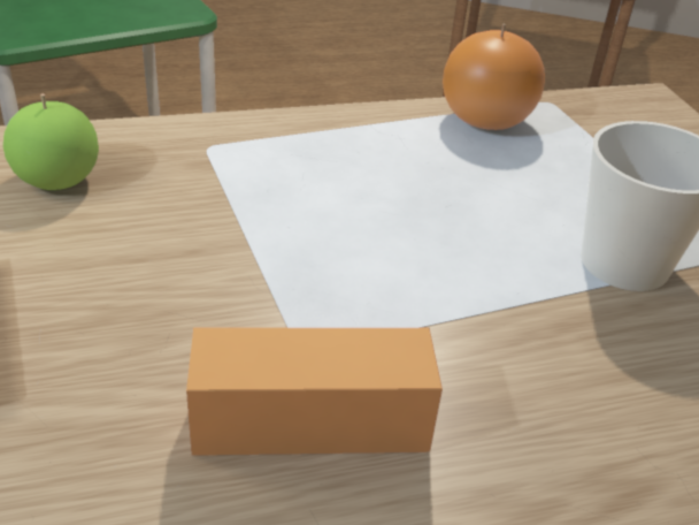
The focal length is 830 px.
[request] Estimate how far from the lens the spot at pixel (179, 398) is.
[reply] The camera is 44.4 cm from the spot at pixel (179, 398).
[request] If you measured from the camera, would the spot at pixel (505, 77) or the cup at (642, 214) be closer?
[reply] the cup at (642, 214)
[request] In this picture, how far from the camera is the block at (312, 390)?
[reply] Somewhere near 39.1 cm.
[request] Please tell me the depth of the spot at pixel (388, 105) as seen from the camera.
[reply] About 72.1 cm from the camera.
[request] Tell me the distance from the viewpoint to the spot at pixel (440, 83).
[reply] That's 245.9 cm.
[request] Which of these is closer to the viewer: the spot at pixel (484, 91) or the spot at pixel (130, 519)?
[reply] I'd say the spot at pixel (130, 519).
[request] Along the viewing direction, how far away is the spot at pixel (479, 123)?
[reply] Close to 67.2 cm.
